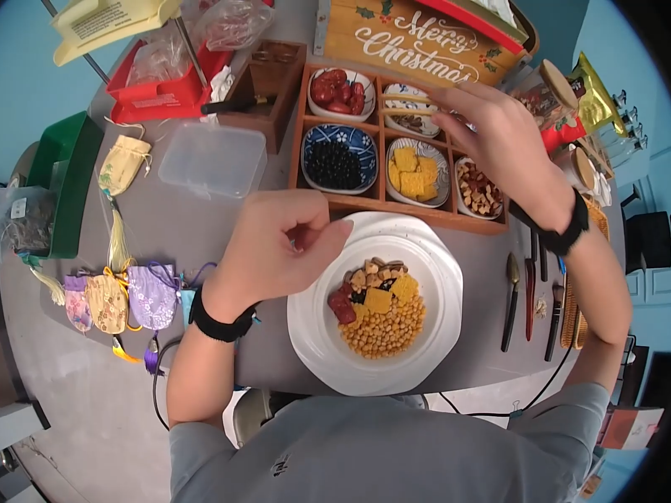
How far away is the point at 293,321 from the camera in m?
0.269

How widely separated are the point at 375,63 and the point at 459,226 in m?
0.313

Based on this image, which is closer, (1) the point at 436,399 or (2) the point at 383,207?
(2) the point at 383,207

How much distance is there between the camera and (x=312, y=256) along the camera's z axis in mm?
182

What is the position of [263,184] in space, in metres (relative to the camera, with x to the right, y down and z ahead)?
(-0.094, -0.089, 0.323)

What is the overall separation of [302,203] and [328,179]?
143 mm

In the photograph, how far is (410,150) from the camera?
321mm

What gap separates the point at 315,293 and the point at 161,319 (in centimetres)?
20.8

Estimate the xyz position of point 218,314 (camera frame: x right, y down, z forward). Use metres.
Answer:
(-0.098, 0.054, 0.197)

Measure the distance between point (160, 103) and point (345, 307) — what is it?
401 millimetres

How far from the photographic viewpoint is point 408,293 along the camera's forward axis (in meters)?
0.317

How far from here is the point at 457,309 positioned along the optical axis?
300 mm

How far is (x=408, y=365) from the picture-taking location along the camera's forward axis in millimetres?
286

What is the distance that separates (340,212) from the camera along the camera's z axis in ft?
0.957

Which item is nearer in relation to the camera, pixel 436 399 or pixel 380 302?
pixel 380 302

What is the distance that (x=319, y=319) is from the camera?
0.900 ft

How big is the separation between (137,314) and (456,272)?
1.385ft

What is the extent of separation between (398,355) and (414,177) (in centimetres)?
22.7

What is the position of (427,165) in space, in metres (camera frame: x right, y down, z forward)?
(0.128, -0.116, 0.324)

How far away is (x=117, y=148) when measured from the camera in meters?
0.265
